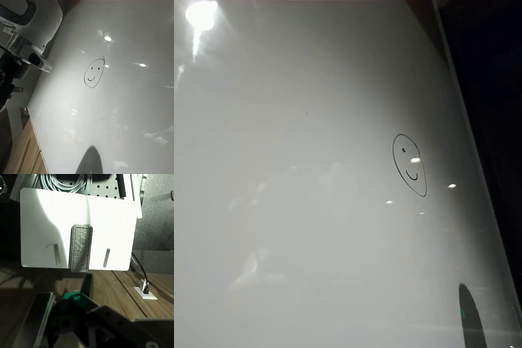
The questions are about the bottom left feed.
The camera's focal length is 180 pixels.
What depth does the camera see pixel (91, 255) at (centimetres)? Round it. About 49 cm.
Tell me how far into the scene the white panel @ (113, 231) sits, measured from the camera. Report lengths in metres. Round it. It's 0.48 m away.
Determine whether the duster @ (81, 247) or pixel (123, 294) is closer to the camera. The duster @ (81, 247), it seems.
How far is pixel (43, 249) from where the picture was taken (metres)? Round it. Pixel (43, 249) sits about 0.49 m away.
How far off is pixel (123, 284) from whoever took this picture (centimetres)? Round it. Close to 99 cm.
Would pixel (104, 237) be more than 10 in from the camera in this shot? yes
